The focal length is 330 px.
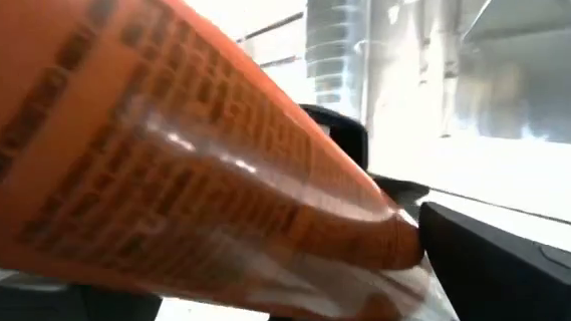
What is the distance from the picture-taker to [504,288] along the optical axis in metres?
0.072

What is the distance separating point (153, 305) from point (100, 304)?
0.022 meters

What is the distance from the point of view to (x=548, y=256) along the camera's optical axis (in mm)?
71

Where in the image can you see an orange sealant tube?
(186, 171)

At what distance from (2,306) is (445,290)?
0.100 m

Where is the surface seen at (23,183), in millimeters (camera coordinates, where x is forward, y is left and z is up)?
(43, 36, -3)

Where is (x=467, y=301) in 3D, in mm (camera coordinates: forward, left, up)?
(84, -47, -37)

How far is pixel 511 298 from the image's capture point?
0.071 metres

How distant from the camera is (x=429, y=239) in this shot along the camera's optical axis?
0.328ft

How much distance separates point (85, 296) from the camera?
2.33 inches

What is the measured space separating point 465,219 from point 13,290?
3.94 inches

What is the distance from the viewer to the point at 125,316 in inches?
2.85

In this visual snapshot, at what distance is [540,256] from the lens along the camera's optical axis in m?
0.070

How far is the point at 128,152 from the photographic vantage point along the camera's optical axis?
48 mm

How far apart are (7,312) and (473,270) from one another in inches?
3.71
